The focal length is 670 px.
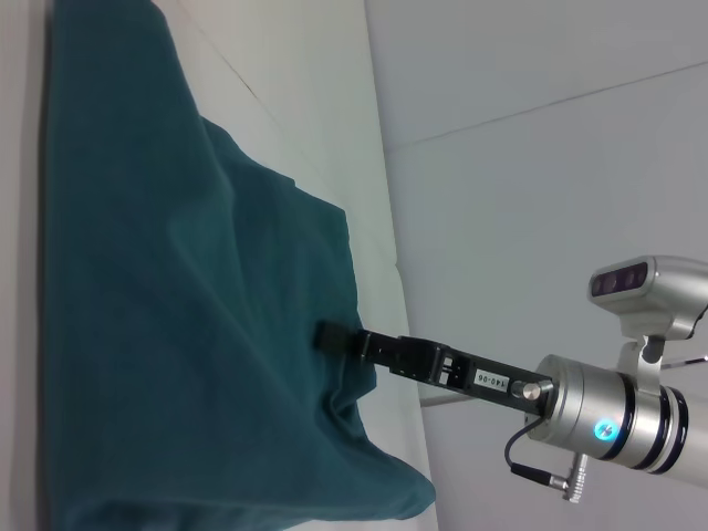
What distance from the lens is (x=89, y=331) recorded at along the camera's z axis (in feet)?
0.890

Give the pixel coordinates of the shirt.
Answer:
(165, 332)

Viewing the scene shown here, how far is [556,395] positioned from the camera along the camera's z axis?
0.455 meters

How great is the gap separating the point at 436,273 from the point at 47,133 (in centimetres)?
68.6

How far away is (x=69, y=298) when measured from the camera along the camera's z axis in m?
0.265

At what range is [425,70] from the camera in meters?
1.018

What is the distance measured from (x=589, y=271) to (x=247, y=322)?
56.6 cm

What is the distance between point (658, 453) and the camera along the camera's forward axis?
45.0 centimetres

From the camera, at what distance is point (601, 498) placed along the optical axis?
2.517ft

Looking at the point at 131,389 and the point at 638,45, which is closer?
the point at 131,389

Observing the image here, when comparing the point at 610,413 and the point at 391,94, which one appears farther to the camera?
the point at 391,94

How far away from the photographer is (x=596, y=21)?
3.064 feet

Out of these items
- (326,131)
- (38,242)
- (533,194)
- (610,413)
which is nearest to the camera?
(38,242)

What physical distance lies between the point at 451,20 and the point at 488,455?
0.635 m

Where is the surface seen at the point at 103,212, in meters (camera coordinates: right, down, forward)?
(-0.106, -0.025, 0.295)

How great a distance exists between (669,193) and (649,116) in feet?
0.357

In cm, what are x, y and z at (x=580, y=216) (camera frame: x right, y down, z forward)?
(29.8, -6.9, 86.3)

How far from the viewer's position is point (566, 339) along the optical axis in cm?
82.5
